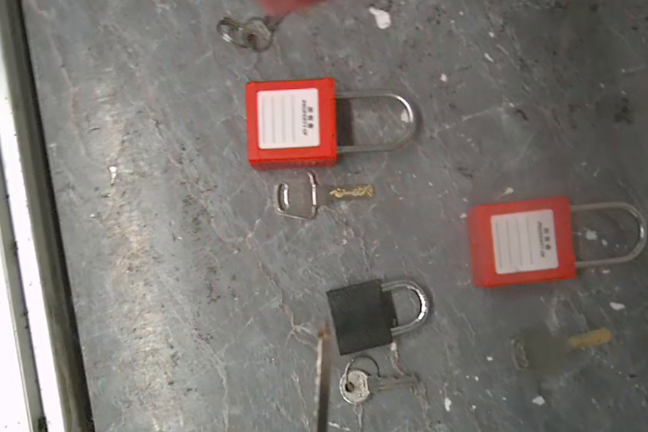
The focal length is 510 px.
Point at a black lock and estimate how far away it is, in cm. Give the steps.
Position in the image: (364, 314)
Opposite edges: (333, 323), (429, 299)
Apparent size = √((429 − 333)² + (323 − 299)²) = 99 px
Physical size ≈ 5.2 cm
Depth = focal length × physical size / apparent size = 510 × 5.2 / 99 = 26.8 cm
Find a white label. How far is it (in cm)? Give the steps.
Position in the image: (289, 120)
Opposite edges: (257, 120), (319, 117)
Apparent size = √((319 − 257)² + (120 − 117)²) = 62 px
Physical size ≈ 3.1 cm
Depth = focal length × physical size / apparent size = 510 × 3.1 / 62 = 25.5 cm
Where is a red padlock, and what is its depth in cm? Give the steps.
Position in the image: (520, 236)
Opposite edges: (554, 198), (563, 278)
Apparent size = √((563 − 554)² + (278 − 198)²) = 81 px
Physical size ≈ 3.7 cm
Depth = focal length × physical size / apparent size = 510 × 3.7 / 81 = 23.3 cm
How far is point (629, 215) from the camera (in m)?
0.267
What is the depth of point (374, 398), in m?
0.270
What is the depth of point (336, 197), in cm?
27.2
